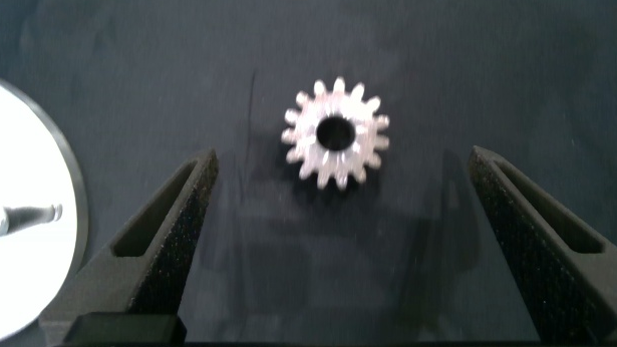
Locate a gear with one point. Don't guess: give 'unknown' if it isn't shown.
(335, 133)
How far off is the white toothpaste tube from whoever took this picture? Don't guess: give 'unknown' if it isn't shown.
unknown
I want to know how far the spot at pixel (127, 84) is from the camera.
About 0.153 metres.
